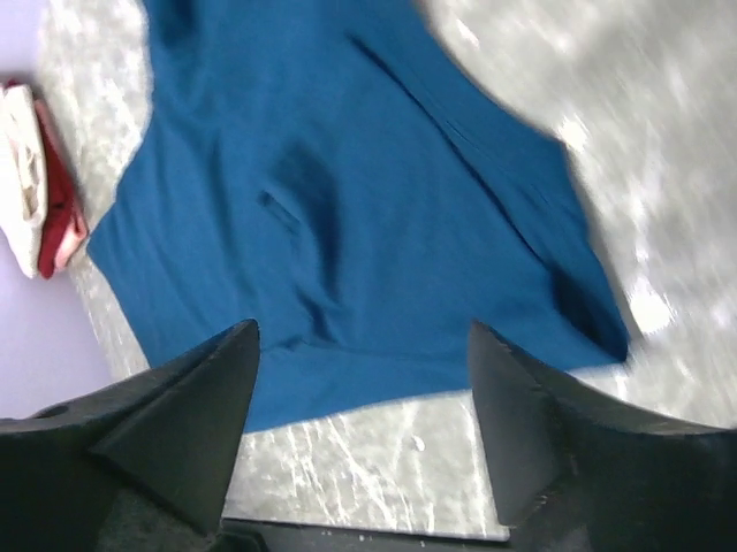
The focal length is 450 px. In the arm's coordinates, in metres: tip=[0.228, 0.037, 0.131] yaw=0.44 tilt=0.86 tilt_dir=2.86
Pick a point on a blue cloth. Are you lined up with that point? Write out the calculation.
Blue cloth: at (324, 186)
Spot straight below the gripper: (520, 250)
Offset right in the image ≈ -0.137 m
Offset up in the image ≈ 0.018 m
Image right, in the arm's axes = (cos(yaw), sin(yaw)) = (cos(0.44), sin(0.44)) = (0.905, 0.426)
Image up, in the arm's axes = (-sin(yaw), cos(yaw)) = (-0.426, 0.905)
Move = offset right × image right + offset up × image up = -0.137 × (0.905, 0.426) + 0.018 × (-0.426, 0.905) = (-0.132, -0.042) m
Target = tip + move = (0.228, 0.037) + (-0.132, -0.042) = (0.096, -0.005) m
Length of the move = √((-0.132)² + (-0.042)²) = 0.139 m
Lined up (within 0.02 m)? 0.139 ≥ 0.02, so no
